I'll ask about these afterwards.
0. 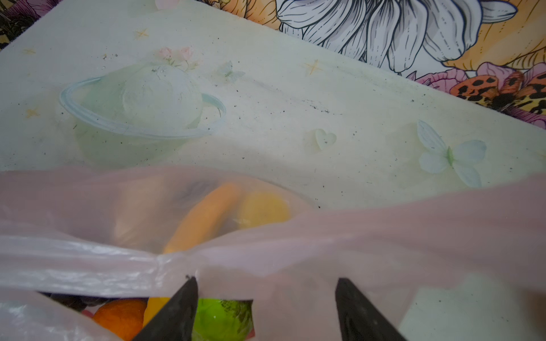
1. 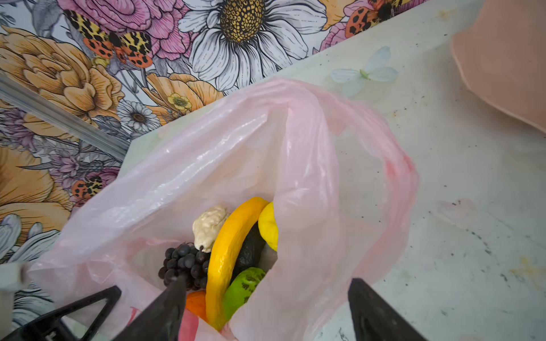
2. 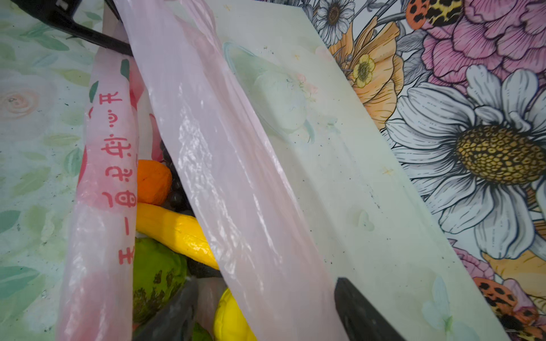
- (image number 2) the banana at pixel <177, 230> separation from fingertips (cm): 11.5
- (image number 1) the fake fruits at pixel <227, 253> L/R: left
